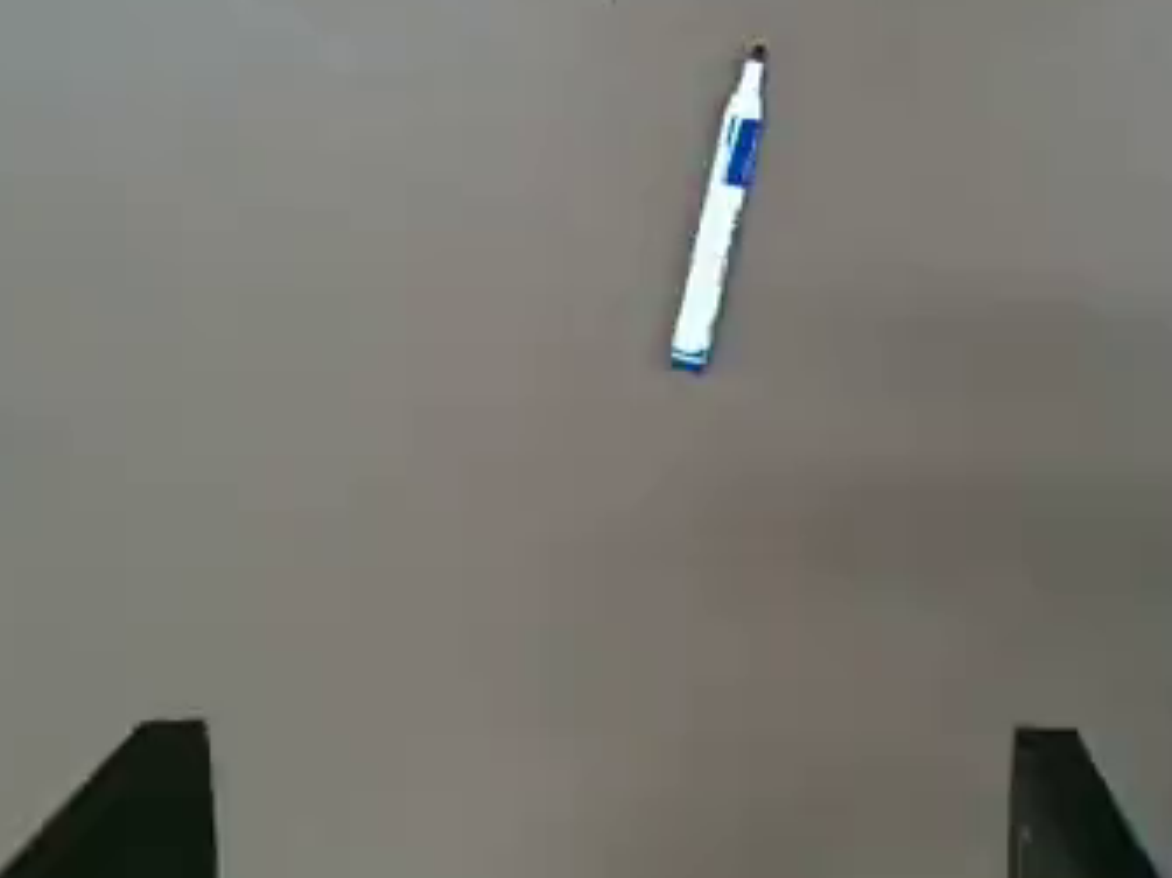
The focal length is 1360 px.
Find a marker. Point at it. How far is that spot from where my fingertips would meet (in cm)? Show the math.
Where the fingertips would meet: at (619, 746), depth ~ 15.6 cm
Marker: at (743, 113), depth ~ 55.1 cm
Forward = object depth - fingertip depth = 55.1 - 15.6 = 39.5 cm
Right of the fingertips ~ 2.9 cm
Down from the fingertips ~ -12.9 cm
Distance = sqrt(forward**2 + right**2 + down**2) = sqrt(39.5**2 + 2.9**2 + (-12.9)**2) = 41.7 cm
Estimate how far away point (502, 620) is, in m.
0.583
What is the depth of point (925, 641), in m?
0.589
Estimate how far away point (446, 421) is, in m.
0.574
